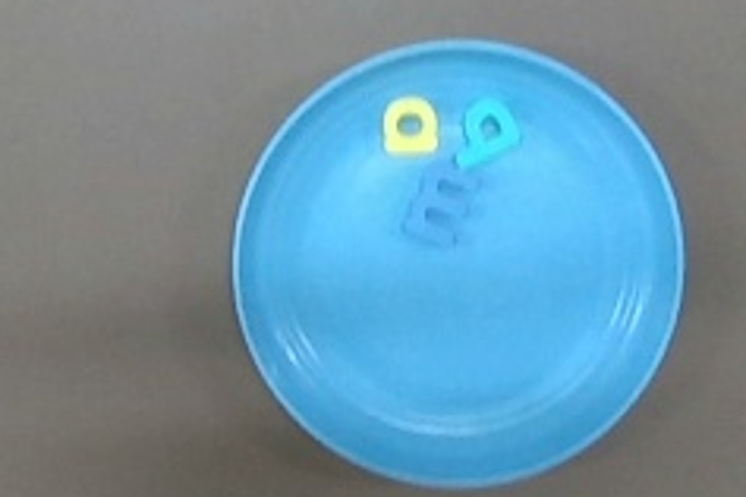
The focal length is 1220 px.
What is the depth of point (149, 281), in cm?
55.9
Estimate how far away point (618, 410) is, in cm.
54.3
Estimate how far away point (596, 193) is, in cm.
54.7
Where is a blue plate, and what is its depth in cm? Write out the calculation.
Position in the image: (457, 253)
Edges: (234, 264), (681, 264)
Span in pixels = 681 - 234 = 447 px
True span ≈ 19.6 cm
Depth = focal length × true span / span in pixels = 1220 × 19.6 / 447 = 53.5 cm
